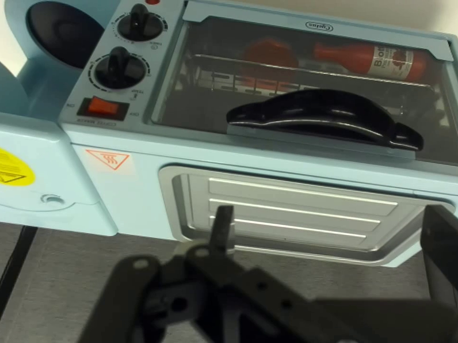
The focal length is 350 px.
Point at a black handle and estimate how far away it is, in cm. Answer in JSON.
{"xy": [330, 113], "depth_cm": 22.9}
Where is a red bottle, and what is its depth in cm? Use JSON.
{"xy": [385, 62], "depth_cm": 31.2}
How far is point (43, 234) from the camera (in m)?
1.242
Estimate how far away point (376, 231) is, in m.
0.324
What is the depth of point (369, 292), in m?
1.407
